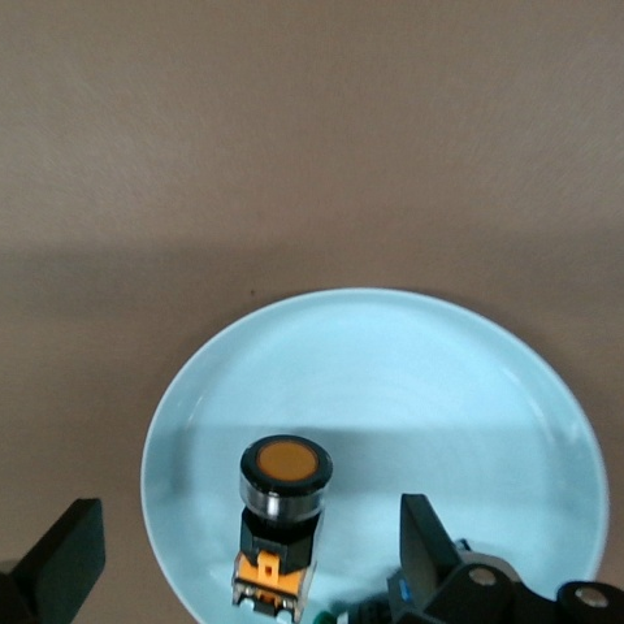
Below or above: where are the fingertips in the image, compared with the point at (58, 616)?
above
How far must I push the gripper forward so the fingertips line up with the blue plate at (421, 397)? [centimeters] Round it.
around 4 centimeters
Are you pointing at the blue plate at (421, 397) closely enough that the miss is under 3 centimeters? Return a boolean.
false
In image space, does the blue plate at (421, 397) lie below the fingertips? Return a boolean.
false
